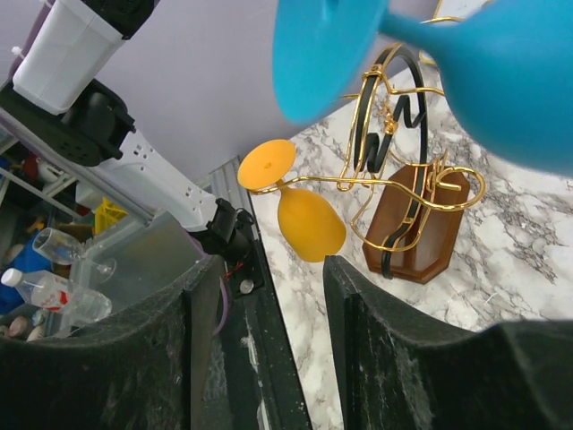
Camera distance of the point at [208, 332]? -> 12.1 cm.
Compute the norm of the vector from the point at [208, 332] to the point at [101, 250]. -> 99.4 cm.
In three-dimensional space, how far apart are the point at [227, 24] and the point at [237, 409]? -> 69.4 cm.
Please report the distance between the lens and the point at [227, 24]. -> 68.2 cm.
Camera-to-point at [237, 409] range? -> 55.7 cm.
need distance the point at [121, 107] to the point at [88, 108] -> 4.8 cm.
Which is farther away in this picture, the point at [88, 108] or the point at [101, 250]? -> The point at [101, 250].
